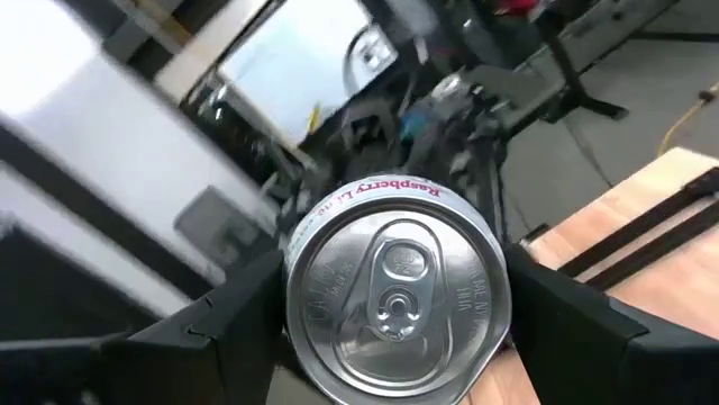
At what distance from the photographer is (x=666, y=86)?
2.034 m

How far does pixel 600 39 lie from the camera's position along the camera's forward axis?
283.8cm

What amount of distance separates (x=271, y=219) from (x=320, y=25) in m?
1.694

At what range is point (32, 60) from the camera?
267.5 centimetres

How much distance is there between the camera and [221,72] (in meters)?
2.980

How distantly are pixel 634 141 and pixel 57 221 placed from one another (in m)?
3.366

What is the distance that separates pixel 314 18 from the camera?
113.17 inches

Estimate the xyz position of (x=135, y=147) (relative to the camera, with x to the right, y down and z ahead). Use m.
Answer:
(-1.932, -0.455, 3.015)

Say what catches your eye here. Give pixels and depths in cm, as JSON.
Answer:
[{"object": "silver pull-tab lid", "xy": [396, 286], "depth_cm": 8.9}]

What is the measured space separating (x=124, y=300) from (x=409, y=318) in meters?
2.638

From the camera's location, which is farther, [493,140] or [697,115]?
[697,115]

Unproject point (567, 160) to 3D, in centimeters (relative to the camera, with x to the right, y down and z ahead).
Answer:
(118.8, -24.7, 213.1)

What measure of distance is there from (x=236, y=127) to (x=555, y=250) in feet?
10.169

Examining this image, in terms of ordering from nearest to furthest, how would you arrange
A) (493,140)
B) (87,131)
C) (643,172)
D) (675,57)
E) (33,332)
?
1. (493,140)
2. (643,172)
3. (33,332)
4. (675,57)
5. (87,131)

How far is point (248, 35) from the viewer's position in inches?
113.56

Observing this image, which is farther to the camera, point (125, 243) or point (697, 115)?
point (125, 243)

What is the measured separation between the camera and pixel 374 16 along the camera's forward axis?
294.1cm

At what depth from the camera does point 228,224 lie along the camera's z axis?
10.324 feet
